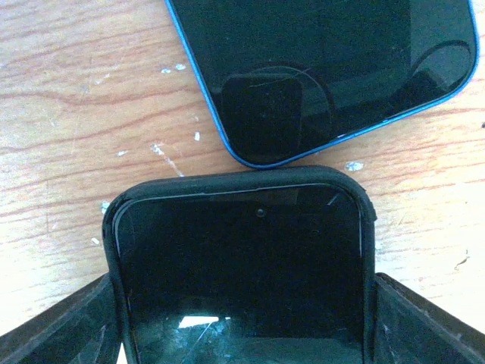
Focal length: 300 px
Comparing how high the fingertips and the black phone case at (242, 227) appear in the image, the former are lower.
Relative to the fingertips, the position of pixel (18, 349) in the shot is lower.
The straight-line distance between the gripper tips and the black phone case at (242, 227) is 1.1in.
